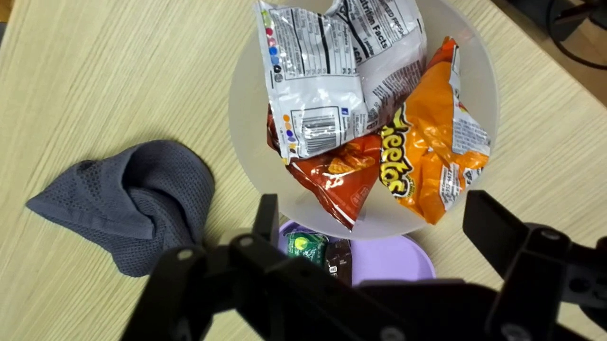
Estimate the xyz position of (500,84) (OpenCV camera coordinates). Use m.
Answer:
(0.175, -0.078, 0.314)

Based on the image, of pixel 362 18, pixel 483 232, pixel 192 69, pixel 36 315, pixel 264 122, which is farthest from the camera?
pixel 36 315

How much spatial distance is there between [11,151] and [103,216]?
17.1 cm

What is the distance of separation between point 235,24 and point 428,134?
0.238m

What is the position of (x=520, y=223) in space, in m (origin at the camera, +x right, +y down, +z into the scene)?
(0.079, 0.019, 0.128)

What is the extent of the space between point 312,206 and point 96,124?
28.9 cm

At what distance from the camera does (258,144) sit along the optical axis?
0.331 metres

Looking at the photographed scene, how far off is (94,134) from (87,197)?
0.079m

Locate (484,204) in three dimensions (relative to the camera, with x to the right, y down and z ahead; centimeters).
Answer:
(7.3, 1.4, 14.3)

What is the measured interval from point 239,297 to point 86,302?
554 millimetres

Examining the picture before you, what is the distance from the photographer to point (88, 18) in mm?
382

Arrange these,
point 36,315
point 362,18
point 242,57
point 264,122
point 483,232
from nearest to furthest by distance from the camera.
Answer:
point 483,232, point 362,18, point 242,57, point 264,122, point 36,315

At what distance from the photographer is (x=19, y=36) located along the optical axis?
1.350 ft

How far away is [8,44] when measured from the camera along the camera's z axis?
0.419 m

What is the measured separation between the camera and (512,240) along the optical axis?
0.414 feet

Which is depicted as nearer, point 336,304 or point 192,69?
point 336,304

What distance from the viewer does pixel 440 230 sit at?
0.375 meters

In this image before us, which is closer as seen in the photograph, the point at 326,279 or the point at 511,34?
the point at 326,279

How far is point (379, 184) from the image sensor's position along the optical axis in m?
0.354

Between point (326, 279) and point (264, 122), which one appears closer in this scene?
point (326, 279)

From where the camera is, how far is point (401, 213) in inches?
12.48

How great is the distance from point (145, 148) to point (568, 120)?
1.393 ft

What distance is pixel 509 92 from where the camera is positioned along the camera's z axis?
31.4 cm
